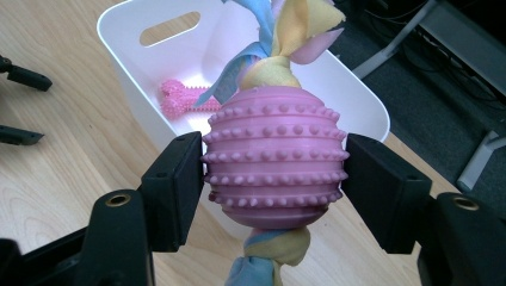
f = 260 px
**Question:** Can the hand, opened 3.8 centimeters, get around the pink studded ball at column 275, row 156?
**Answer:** No

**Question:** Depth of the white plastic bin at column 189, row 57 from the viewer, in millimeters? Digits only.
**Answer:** 365

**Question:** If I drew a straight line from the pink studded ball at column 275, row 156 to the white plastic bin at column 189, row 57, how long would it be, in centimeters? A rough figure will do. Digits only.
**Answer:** 33

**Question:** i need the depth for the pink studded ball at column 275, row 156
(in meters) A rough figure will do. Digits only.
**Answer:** 0.08

